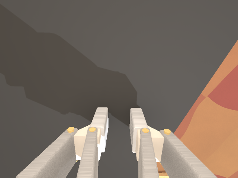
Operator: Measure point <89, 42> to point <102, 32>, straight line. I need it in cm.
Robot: around 1.4 cm
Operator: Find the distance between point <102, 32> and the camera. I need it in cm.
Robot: around 10.4 cm
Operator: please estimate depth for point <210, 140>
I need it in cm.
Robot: around 13.5 cm
